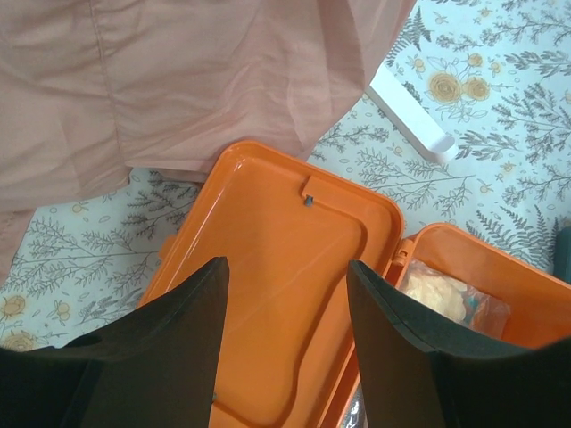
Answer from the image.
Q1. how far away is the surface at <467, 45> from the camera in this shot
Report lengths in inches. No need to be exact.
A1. I'd say 18 inches.

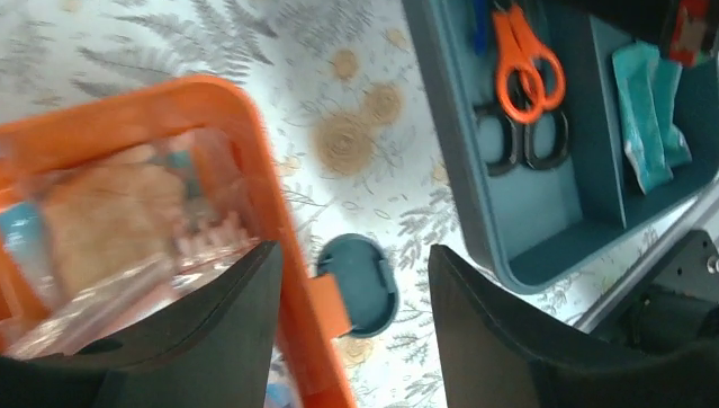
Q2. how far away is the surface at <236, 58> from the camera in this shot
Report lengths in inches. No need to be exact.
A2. I'd say 12 inches.

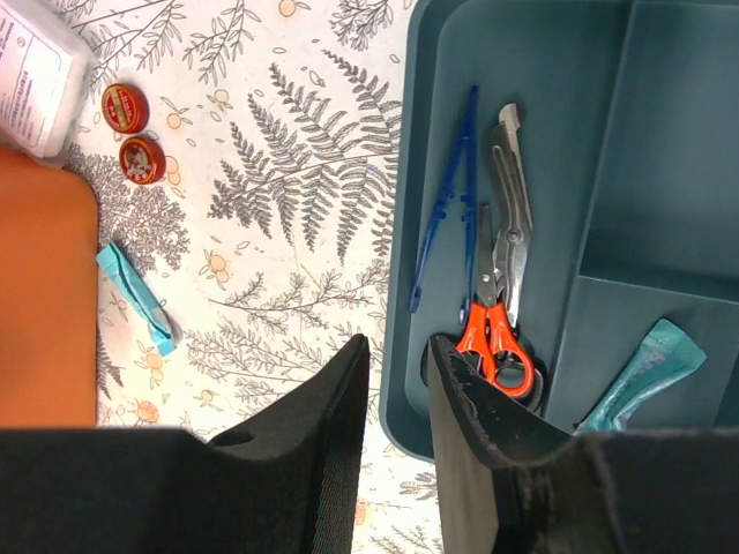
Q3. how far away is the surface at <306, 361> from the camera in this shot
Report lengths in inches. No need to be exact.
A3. I'd say 11 inches.

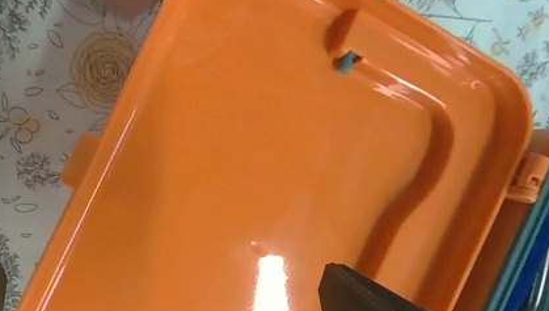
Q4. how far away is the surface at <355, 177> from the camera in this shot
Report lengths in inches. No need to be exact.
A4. I'd say 10 inches.

